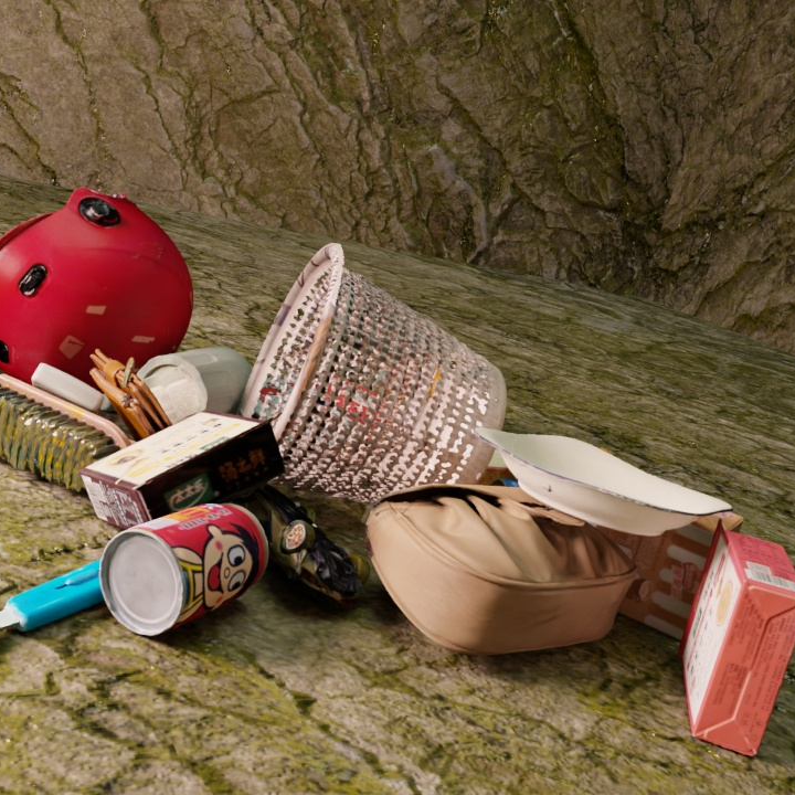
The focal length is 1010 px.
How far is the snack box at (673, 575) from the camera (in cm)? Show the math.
Endpoints: (602, 530), (739, 530)
Actual size ≈ 11.2 cm
Size in pixels = 739 − 602 = 137 px
Depth = focal length × actual size ÷ size in pixels = 1010 × 11.2 ÷ 137 = 82.6 cm
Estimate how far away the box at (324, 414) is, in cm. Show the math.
Endpoints: (242, 411), (429, 398)
Actual size ≈ 20.4 cm
Size in pixels = √((429 − 242)² + (411 − 398)²) = 187 px
Depth = focal length × actual size ÷ size in pixels = 1010 × 20.4 ÷ 187 = 110.2 cm
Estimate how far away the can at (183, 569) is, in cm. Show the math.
Endpoints: (104, 601), (263, 530)
Actual size ≈ 11.1 cm
Size in pixels = √((263 − 104)² + (601 − 530)²) = 174 px
Depth = focal length × actual size ÷ size in pixels = 1010 × 11.1 ÷ 174 = 64.4 cm
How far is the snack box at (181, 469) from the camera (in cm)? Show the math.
Endpoints: (88, 498), (274, 435)
Actual size ≈ 14.0 cm
Size in pixels = √((274 − 88)² + (498 − 435)²) = 196 px
Depth = focal length × actual size ÷ size in pixels = 1010 × 14.0 ÷ 196 = 72.1 cm
